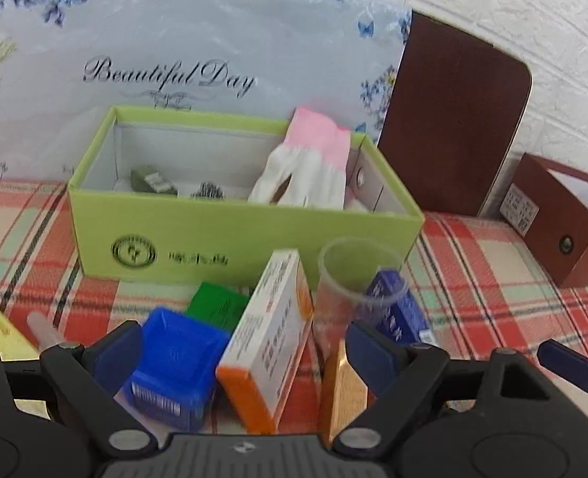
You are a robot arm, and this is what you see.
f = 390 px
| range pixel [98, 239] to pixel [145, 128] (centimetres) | 16 |
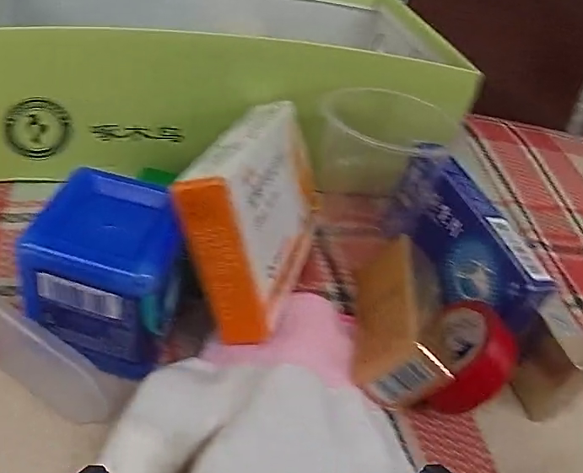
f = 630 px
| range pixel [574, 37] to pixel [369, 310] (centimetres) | 40 |
